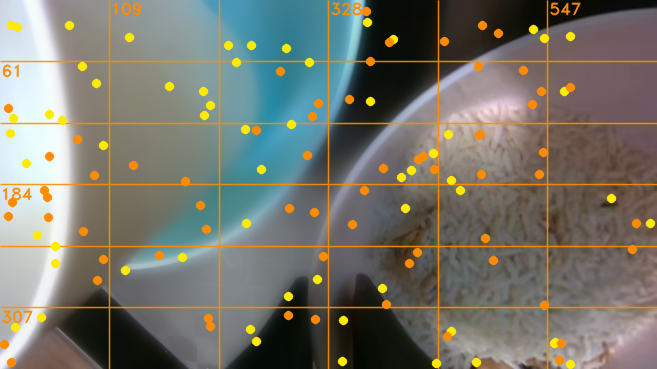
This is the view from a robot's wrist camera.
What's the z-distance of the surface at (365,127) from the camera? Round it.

Close to 4in.

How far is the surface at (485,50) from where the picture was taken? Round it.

Close to 4in.

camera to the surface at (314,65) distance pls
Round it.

Depth: 4in.

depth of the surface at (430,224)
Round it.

That's 4in.

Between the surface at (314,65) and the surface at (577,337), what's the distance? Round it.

Somewhere around 5in.

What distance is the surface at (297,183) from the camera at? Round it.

I'd estimate 5in.

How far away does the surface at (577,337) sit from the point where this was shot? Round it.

Maybe 4in.

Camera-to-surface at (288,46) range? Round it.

The depth is 4in.

